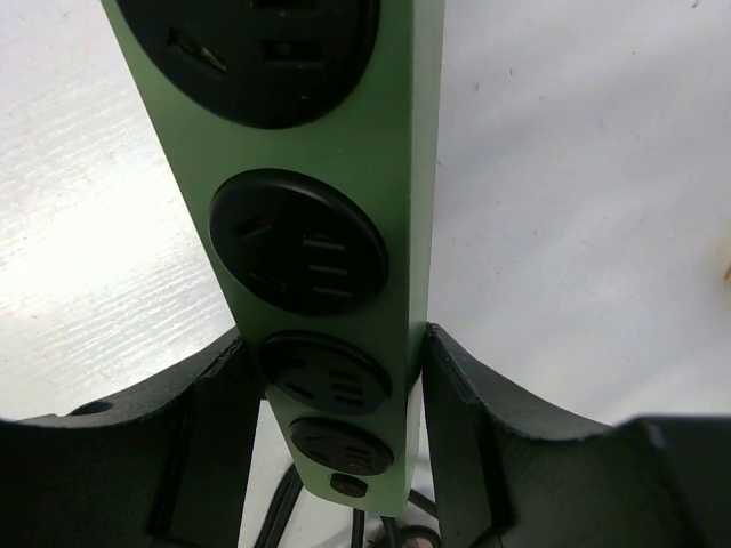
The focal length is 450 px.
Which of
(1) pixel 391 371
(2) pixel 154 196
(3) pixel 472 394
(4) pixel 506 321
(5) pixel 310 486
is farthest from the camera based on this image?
(4) pixel 506 321

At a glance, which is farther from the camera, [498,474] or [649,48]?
[649,48]

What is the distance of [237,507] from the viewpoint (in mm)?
113

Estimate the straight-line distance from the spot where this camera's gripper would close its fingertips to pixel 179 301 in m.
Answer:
0.119

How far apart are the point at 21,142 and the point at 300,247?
0.193m

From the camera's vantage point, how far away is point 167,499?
0.073 metres

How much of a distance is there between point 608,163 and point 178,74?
9.58 inches

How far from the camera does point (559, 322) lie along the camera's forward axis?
0.264 meters

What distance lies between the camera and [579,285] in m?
0.260

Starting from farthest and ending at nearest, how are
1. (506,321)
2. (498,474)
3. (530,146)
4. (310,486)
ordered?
(506,321) > (530,146) > (310,486) > (498,474)

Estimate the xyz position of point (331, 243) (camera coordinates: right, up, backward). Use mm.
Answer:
(-6, 6, -83)

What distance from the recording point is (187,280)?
0.744 ft

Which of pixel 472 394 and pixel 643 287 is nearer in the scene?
pixel 472 394

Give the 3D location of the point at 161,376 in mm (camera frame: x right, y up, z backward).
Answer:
(-43, -21, -95)

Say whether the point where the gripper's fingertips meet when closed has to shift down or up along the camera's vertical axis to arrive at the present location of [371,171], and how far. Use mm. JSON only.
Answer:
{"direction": "up", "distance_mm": 35}

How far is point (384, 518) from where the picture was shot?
0.888 ft

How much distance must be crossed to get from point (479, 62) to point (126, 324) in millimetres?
223

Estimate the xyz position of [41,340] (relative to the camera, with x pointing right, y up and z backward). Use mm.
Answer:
(-163, -32, -223)

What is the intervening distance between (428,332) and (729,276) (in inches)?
9.86

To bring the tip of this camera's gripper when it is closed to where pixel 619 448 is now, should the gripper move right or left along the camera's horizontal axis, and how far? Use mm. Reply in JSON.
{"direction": "right", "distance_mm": 29}

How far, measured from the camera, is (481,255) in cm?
24.7

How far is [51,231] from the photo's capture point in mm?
212

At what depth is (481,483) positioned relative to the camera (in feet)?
0.243

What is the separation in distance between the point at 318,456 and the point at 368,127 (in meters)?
0.119

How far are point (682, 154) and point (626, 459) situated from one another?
276 mm

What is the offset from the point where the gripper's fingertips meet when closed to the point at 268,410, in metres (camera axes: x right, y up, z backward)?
(-0.047, -0.057, -0.099)
